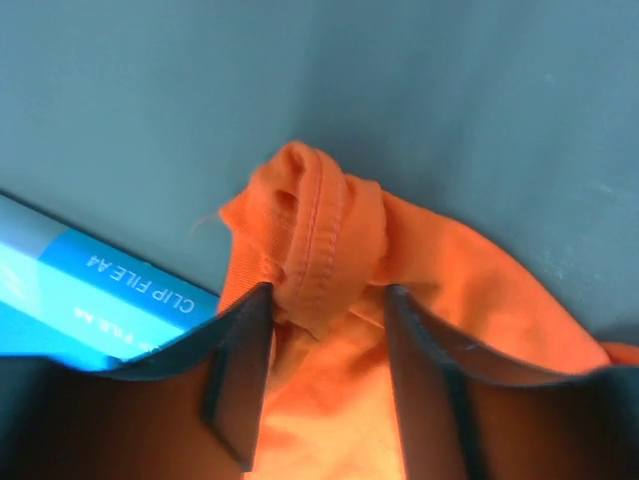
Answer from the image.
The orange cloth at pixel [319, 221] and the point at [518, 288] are 7.1 centimetres apart.
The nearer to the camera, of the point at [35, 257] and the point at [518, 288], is the point at [518, 288].
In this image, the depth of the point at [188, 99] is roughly 14.7 centimetres.
